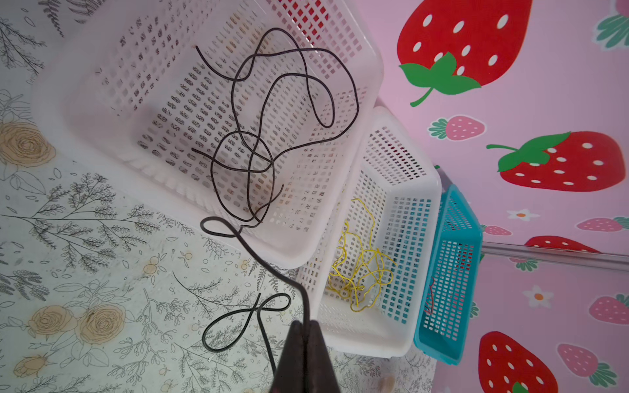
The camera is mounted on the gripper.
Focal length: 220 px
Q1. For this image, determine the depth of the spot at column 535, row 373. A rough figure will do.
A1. Around 59 centimeters.

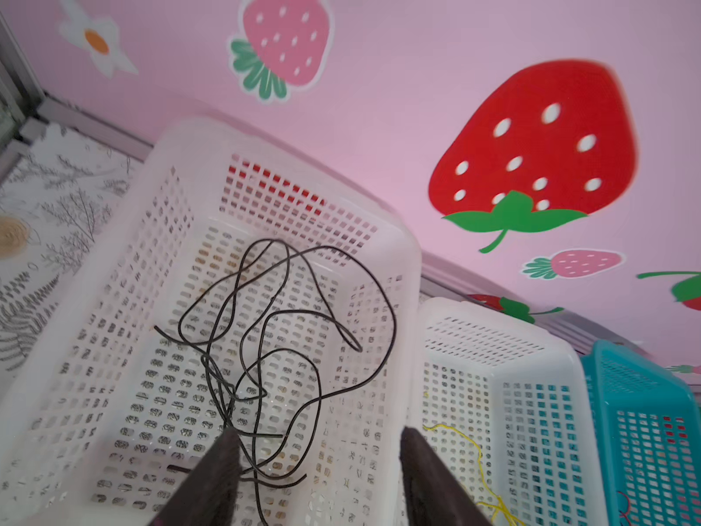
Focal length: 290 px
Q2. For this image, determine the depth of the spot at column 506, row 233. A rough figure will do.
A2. Around 37 centimeters.

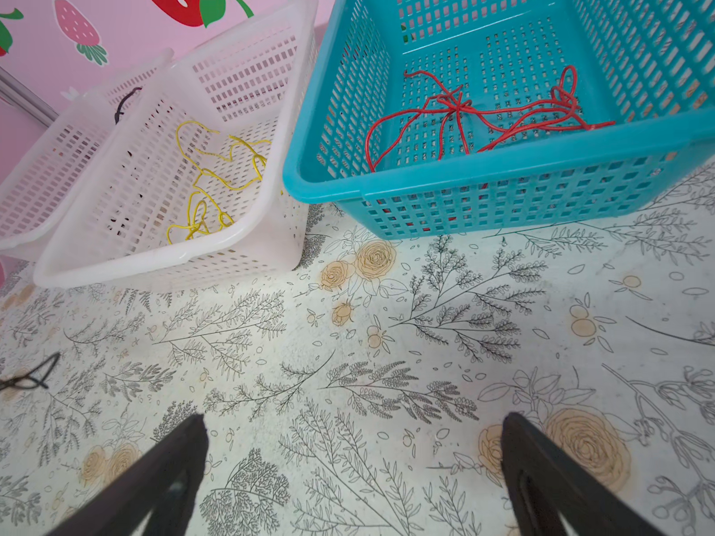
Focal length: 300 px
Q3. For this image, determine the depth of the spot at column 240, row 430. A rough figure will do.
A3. Around 24 centimeters.

